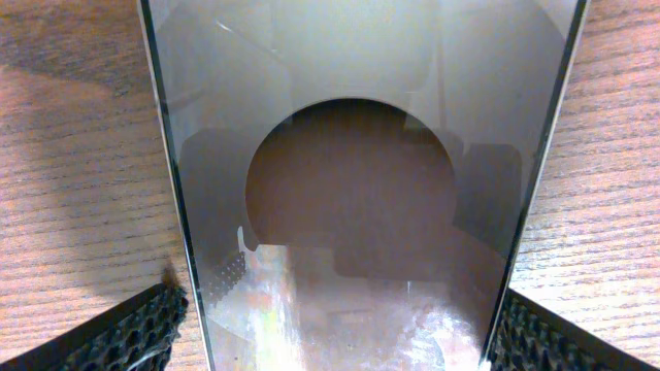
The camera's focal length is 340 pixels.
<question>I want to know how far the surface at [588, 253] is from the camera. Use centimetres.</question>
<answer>8.8</answer>
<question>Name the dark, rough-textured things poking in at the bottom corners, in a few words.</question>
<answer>The gripper's fingertips</answer>
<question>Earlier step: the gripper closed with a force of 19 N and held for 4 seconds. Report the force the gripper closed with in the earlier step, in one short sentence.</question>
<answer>The gripper closed with a force of 19 N.</answer>
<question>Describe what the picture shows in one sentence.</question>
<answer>A glossy, reflective rectangular object lies on a wood-grained surface, with dark, rough-textured gripper tips at the lower left and lower right.</answer>
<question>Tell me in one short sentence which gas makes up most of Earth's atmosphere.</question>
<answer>Nitrogen makes up most of Earth's atmosphere.</answer>
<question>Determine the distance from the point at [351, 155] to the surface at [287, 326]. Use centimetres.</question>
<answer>5.6</answer>
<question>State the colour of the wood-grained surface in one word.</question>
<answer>Brown</answer>
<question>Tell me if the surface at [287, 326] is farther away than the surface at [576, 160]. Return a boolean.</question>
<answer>True</answer>
